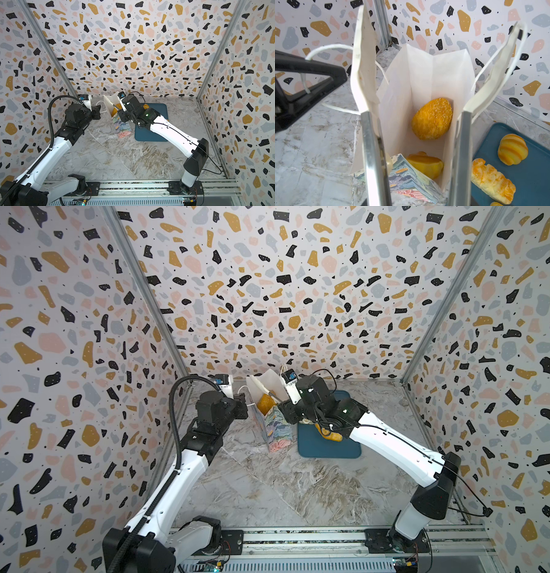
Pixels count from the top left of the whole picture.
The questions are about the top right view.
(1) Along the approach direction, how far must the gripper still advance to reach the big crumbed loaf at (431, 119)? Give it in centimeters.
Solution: 20.7cm
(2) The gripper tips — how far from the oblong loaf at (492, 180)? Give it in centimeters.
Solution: 30.9cm
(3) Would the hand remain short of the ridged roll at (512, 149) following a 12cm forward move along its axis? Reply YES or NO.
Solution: YES
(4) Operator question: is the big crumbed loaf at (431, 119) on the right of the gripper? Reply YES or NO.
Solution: YES
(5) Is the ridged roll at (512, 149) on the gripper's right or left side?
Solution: right
